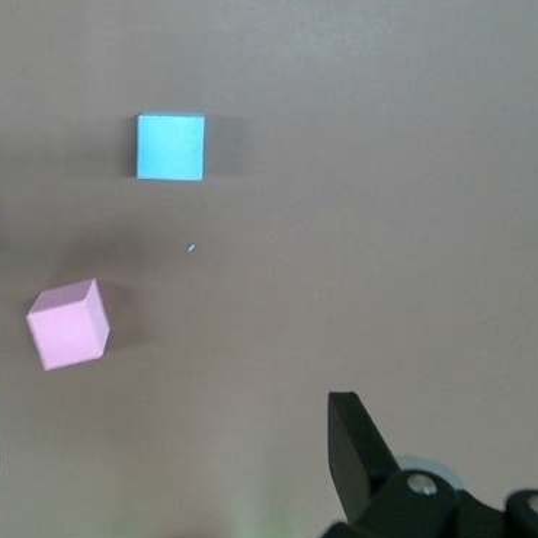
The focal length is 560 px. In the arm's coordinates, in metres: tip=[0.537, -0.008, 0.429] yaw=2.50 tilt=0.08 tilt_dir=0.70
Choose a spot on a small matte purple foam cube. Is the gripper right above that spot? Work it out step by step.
Small matte purple foam cube: at (69, 323)
Where the gripper would land: (193, 175)
Error right in the picture ≈ -0.122 m
Error up in the picture ≈ -0.135 m
Picture right, in the arm's axes = (cos(yaw), sin(yaw)) = (cos(2.50), sin(2.50)) = (-0.801, 0.598)
Picture up, in the arm's axes = (-sin(yaw), cos(yaw)) = (-0.598, -0.801)
Move = error right · picture right + error up · picture up = -0.122 · (-0.801, 0.598) + (-0.135) · (-0.598, -0.801) = (0.178, 0.035) m
Target = tip + move = (0.537, -0.008) + (0.178, 0.035) = (0.715, 0.027) m
Distance to move = √(0.178² + 0.035²) = 0.181 m
Lined up (within 0.02 m)? 0.181 ≥ 0.02, so no
